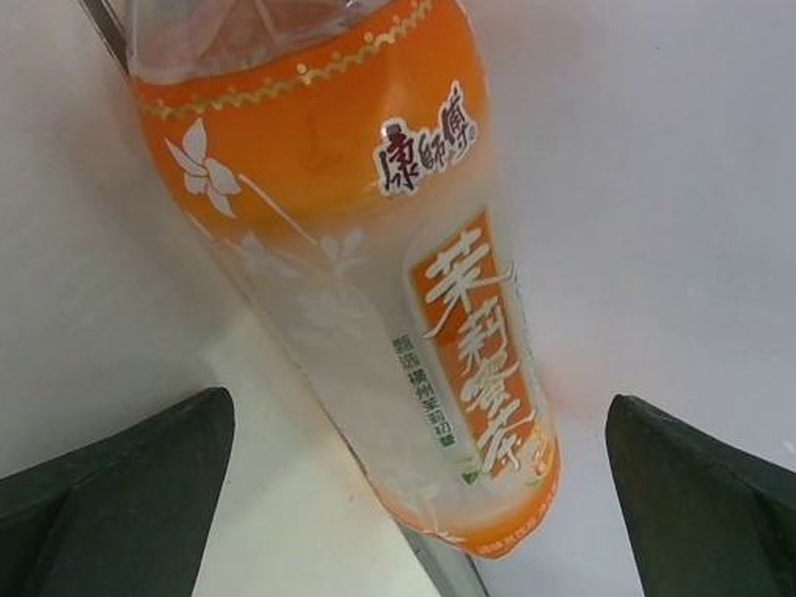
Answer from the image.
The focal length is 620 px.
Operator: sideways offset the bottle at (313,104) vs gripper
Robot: 0.6 in to the left.
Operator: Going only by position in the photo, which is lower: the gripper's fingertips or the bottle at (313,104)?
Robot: The gripper's fingertips.
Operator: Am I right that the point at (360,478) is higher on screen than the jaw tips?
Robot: No.
